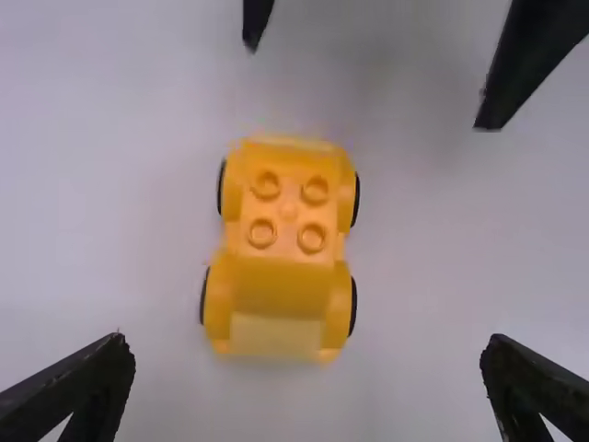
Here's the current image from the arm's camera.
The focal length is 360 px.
**Question:** What distance lies between the upright car at pixel (286, 262) and the tips of the gripper?
**Answer:** about 35 mm

